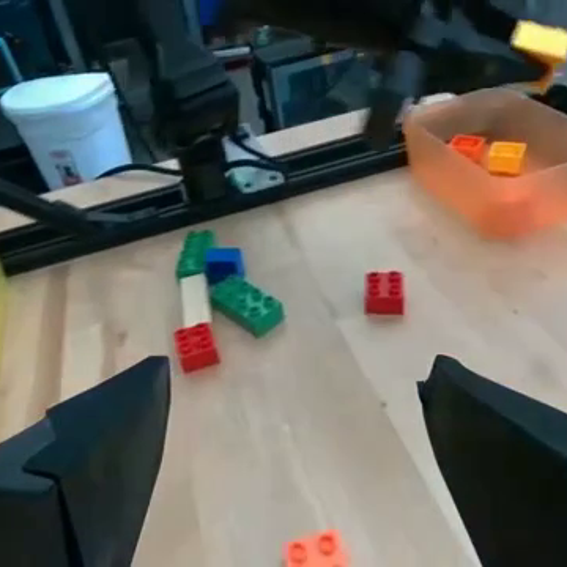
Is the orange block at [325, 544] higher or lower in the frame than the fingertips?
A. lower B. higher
A.
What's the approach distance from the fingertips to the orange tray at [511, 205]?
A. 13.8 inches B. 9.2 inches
A.
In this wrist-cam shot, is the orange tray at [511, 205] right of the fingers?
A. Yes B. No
A.
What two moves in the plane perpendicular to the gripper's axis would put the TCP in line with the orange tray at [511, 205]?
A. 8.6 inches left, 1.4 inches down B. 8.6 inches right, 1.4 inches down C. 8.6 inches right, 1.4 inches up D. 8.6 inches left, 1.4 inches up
B.
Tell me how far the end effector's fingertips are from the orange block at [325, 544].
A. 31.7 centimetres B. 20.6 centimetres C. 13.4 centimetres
B.
